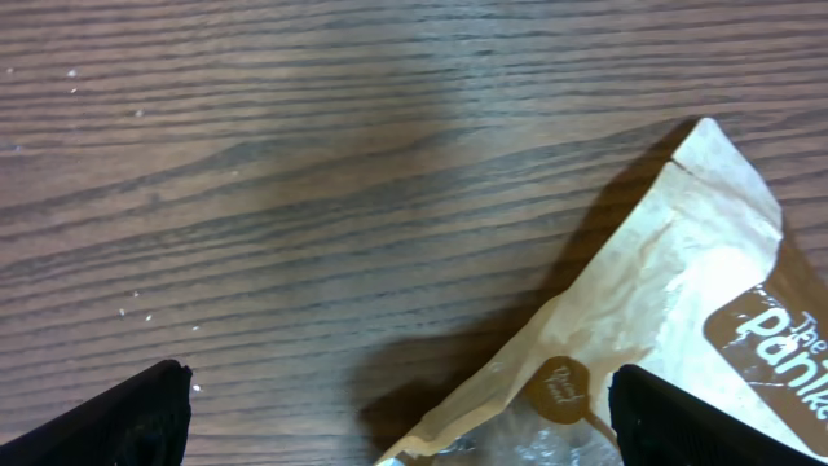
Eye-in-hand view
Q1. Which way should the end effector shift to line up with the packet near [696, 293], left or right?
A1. right

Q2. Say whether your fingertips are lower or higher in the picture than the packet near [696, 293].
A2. lower

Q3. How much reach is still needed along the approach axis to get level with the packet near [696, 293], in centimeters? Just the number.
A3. 4

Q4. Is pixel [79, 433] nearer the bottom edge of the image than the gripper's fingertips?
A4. yes

